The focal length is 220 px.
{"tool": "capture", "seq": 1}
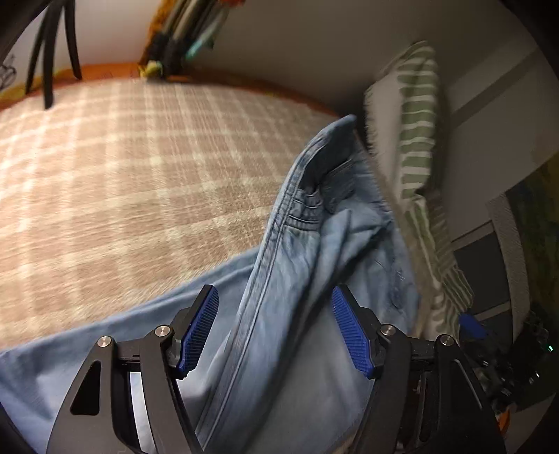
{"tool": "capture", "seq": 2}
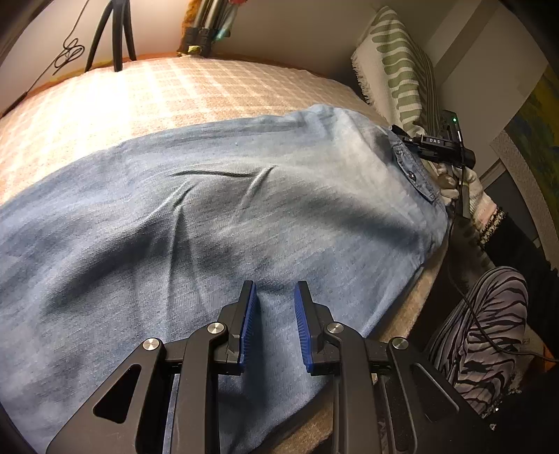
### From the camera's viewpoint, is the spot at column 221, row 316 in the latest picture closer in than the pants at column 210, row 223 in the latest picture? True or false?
true

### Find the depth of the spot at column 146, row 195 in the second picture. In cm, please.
10.9 centimeters

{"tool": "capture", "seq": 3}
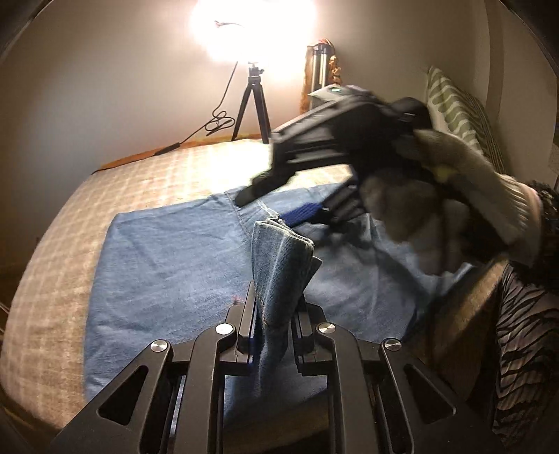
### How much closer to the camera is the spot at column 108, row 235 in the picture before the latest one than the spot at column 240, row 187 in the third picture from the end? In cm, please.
12.9 centimeters

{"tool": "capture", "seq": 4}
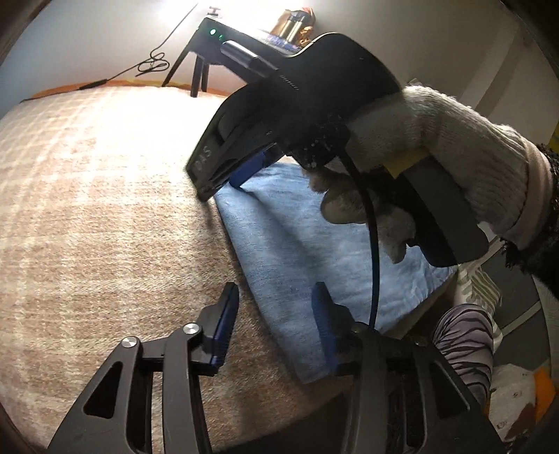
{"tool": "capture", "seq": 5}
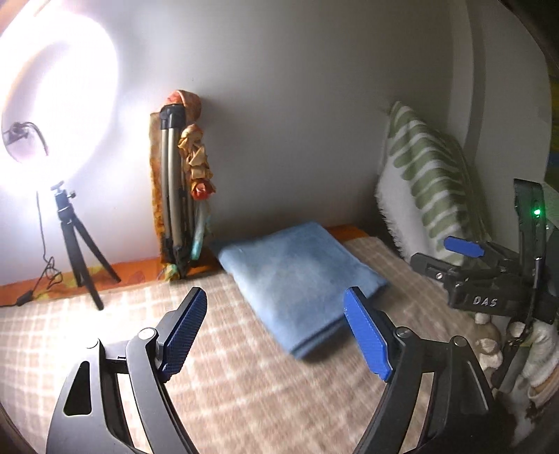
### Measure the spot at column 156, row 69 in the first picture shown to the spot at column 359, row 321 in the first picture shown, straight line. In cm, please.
35.0 centimeters

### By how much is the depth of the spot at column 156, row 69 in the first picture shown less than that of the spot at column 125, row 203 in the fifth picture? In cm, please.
9.0 centimeters

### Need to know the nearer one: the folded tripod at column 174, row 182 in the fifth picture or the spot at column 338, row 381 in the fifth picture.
the spot at column 338, row 381 in the fifth picture

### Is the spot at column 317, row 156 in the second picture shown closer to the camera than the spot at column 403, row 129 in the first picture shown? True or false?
true

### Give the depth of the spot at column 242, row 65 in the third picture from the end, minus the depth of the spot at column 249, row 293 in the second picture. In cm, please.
28.9 centimeters

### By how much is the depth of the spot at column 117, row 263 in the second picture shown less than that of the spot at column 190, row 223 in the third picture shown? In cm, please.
12.9 centimeters

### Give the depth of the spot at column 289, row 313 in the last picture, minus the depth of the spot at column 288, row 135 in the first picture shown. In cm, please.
-4.7 centimeters

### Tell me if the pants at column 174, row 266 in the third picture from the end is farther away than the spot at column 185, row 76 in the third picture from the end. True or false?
false

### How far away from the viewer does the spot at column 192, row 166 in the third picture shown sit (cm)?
35.8 centimeters

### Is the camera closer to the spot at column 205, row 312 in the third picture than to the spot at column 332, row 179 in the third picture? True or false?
true

